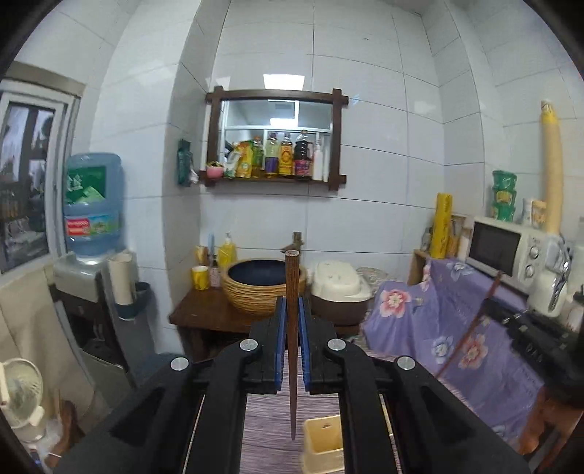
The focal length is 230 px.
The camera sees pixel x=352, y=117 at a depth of 108.7 cm.
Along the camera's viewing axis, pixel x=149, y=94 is 64.9 cm out.
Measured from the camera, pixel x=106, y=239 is 63.8 cm away.
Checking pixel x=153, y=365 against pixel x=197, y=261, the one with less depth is pixel x=153, y=365.
